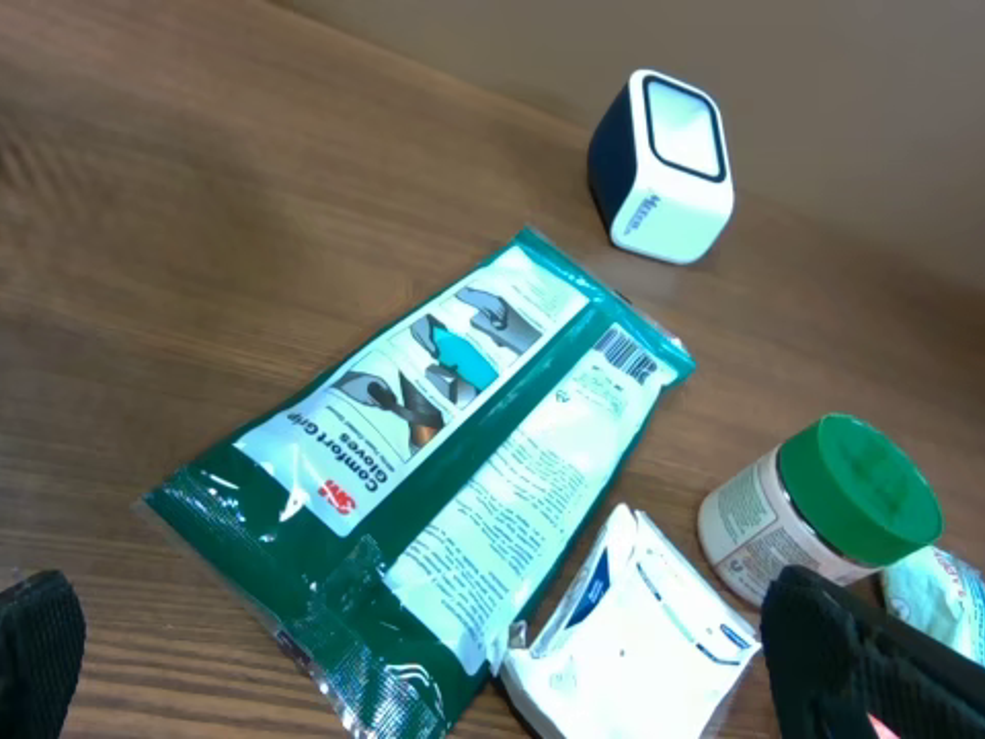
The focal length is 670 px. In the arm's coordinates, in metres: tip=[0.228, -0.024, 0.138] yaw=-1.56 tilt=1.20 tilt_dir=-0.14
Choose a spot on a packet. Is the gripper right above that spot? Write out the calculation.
Packet: at (380, 510)
Spot straight below the gripper: below the image
Gap right in the image ≈ 0.037 m
Gap up in the image ≈ 0.099 m
Image right, in the arm's axes = (cos(yaw), sin(yaw)) = (cos(-1.56), sin(-1.56)) = (0.011, -1.000)
Image up, in the arm's axes = (-sin(yaw), cos(yaw)) = (1.000, 0.011)
Move = gap right × image right + gap up × image up = 0.037 × (0.011, -1.000) + 0.099 × (1.000, 0.011) = (0.099, -0.036) m
Goal = tip + move = (0.228, -0.024) + (0.099, -0.036) = (0.327, -0.060) m
Length of the move = √(0.099² + (-0.036)²) = 0.105 m
Lined up (within 0.02 m)? 0.105 ≥ 0.02, so no
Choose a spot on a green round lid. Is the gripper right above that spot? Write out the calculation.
Green round lid: at (860, 491)
Spot straight below the gripper: below the image
Gap right in the image ≈ 0.232 m
Gap up in the image ≈ 0.114 m
Image right, in the arm's axes = (cos(yaw), sin(yaw)) = (cos(-1.56), sin(-1.56)) = (0.011, -1.000)
Image up, in the arm's axes = (-sin(yaw), cos(yaw)) = (1.000, 0.011)
Move = gap right × image right + gap up × image up = 0.232 × (0.011, -1.000) + 0.114 × (1.000, 0.011) = (0.117, -0.231) m
Goal = tip + move = (0.228, -0.024) + (0.117, -0.231) = (0.345, -0.255) m
Length of the move = √(0.117² + (-0.231)²) = 0.259 m
Lined up (within 0.02 m)? 0.259 ≥ 0.02, so no
